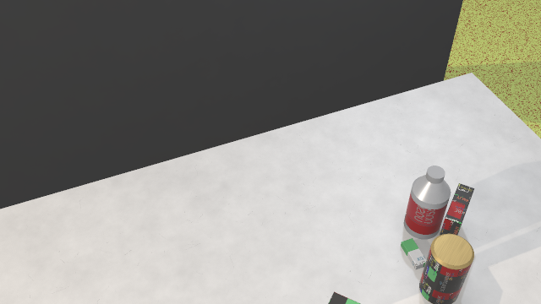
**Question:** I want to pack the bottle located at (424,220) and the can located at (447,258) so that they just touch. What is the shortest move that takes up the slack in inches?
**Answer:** 3 inches

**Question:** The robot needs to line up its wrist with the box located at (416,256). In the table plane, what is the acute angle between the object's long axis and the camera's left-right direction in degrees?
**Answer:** 71 deg

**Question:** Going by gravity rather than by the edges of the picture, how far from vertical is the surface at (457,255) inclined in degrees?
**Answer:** 90 deg

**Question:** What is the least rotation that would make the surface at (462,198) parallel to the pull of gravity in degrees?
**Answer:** 90 deg

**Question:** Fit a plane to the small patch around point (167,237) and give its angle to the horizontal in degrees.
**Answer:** 0 deg

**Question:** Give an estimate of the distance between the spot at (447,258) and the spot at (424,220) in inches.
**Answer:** 5 inches

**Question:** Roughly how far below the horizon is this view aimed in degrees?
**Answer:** 46 deg

